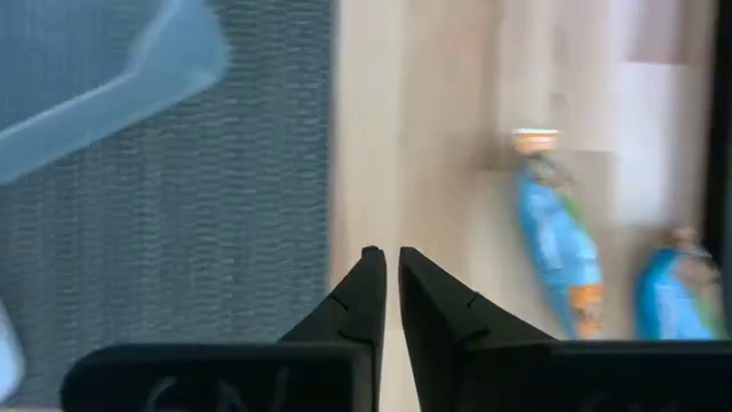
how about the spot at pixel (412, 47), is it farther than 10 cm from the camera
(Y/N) Y
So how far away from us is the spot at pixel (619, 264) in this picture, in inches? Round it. 9
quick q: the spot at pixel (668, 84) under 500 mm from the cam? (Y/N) Y
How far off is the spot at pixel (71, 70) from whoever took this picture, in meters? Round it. 0.22
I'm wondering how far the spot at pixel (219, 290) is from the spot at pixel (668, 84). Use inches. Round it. 12
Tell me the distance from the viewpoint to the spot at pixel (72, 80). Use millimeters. 219
